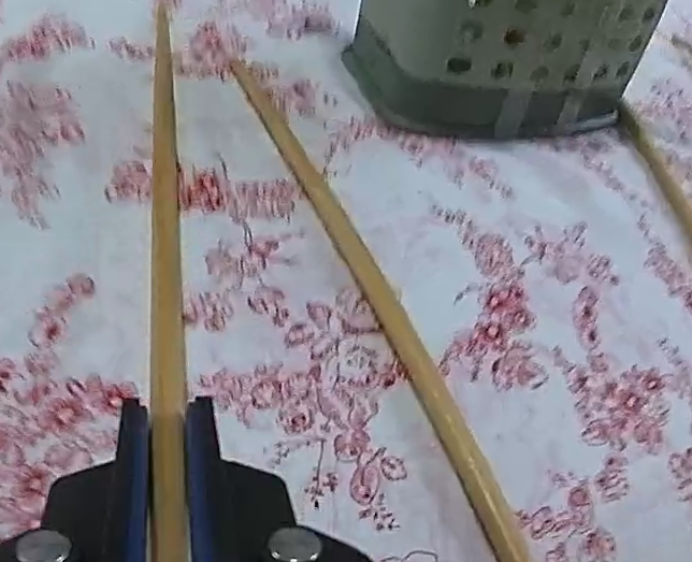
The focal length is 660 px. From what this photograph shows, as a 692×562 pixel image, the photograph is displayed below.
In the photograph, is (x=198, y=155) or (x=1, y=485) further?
(x=198, y=155)

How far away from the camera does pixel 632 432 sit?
185mm

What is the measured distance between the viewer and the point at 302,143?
231mm

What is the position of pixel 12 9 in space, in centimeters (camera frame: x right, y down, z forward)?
(-14.5, -12.5, 25.3)

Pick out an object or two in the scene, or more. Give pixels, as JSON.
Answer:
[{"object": "bamboo chopstick", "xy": [166, 202]}]

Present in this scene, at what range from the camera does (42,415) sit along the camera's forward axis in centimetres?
14.6

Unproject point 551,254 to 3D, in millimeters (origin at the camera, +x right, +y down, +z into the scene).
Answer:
(73, -9, 223)

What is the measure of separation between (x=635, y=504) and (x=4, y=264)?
194 mm

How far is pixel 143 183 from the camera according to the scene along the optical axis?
201 millimetres

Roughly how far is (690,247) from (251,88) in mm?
190

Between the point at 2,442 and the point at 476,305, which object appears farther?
the point at 476,305

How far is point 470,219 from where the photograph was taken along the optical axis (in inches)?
8.85

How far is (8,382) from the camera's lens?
0.486ft

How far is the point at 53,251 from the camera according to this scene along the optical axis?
0.18m

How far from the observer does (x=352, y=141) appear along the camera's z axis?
237 mm

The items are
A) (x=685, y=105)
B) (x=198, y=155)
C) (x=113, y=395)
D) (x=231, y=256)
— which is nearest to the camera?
(x=113, y=395)

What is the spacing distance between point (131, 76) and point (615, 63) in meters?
0.20

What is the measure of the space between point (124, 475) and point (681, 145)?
0.31 metres
